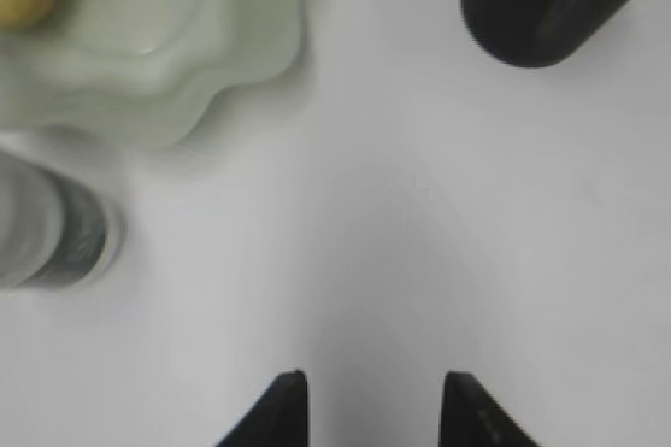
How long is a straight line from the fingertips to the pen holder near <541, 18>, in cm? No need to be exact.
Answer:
24
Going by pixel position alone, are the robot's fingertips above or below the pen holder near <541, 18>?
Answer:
below
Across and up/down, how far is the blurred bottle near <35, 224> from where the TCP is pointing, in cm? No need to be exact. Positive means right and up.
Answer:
-12, 1
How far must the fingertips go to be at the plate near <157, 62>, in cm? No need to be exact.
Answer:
26
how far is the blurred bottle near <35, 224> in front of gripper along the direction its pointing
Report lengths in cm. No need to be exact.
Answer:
10
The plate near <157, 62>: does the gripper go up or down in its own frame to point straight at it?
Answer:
up
